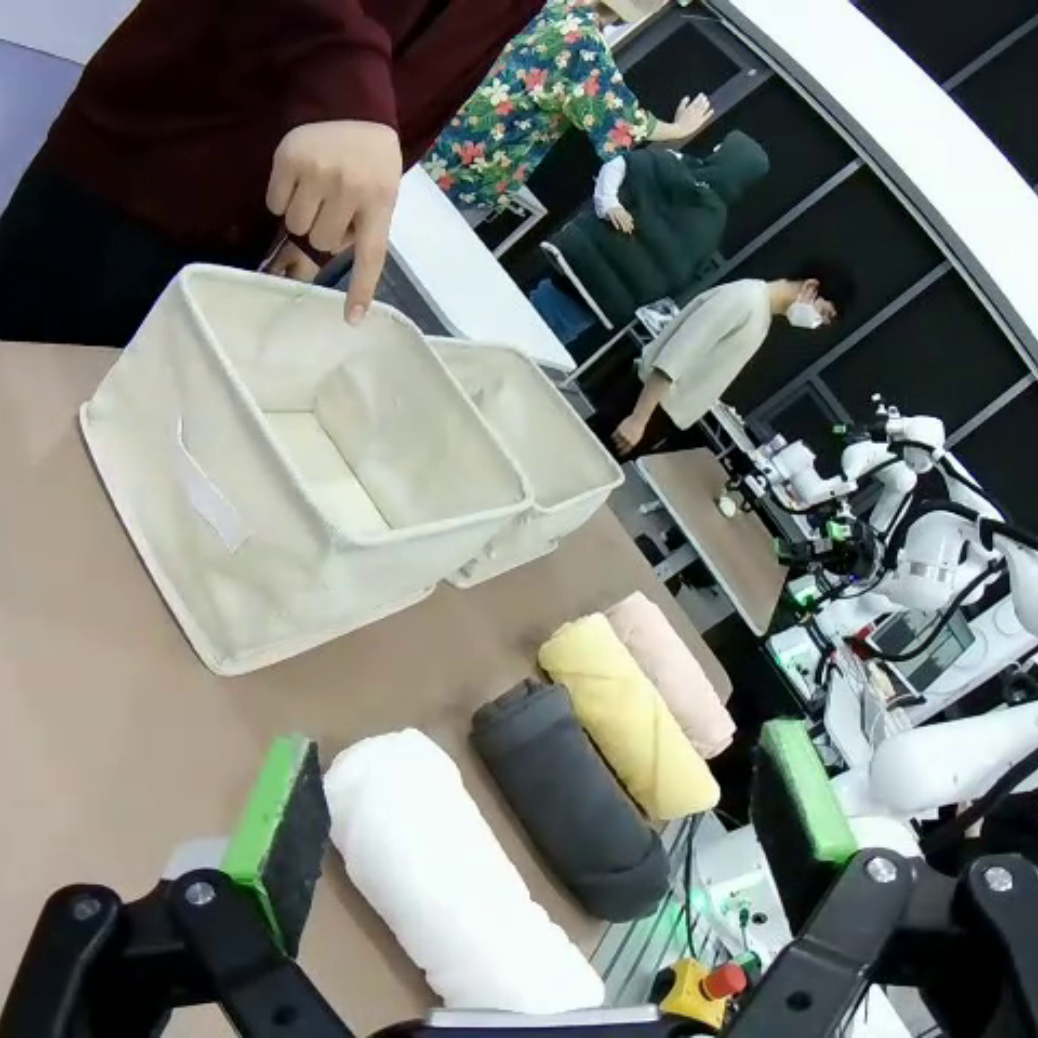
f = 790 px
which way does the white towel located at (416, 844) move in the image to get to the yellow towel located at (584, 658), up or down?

up

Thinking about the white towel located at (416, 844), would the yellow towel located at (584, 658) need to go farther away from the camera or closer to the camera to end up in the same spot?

closer

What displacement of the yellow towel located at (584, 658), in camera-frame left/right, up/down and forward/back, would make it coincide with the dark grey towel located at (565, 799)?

2.6 centimeters to the left, 7.9 centimeters down, 17.4 centimeters back

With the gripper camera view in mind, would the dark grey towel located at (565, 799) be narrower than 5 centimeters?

no

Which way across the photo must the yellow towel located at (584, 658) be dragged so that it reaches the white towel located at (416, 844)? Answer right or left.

left

